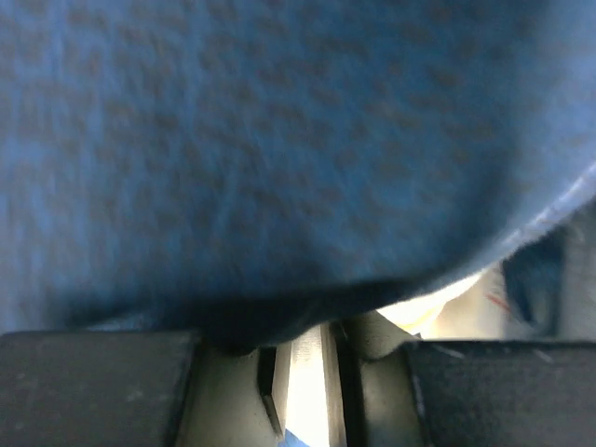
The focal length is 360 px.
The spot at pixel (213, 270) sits 0.067 m from the camera.
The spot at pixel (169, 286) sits 0.068 m from the camera.
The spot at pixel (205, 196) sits 0.066 m from the camera.
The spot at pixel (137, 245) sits 0.067 m from the camera.
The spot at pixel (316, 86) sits 0.067 m from the camera.
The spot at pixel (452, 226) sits 0.074 m from the camera.
